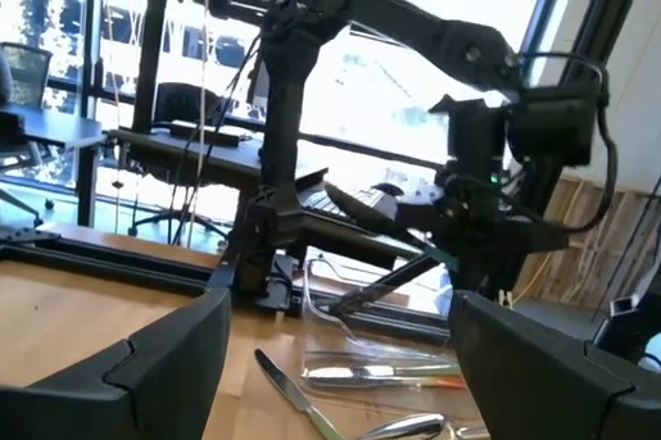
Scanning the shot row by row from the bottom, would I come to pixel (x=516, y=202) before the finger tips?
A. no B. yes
A
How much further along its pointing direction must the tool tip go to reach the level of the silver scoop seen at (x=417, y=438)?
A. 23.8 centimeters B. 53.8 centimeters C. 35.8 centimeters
A
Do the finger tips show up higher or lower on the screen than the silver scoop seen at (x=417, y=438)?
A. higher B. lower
A
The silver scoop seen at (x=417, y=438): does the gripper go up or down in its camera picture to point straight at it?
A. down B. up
A
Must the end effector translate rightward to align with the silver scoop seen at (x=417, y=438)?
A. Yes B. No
A
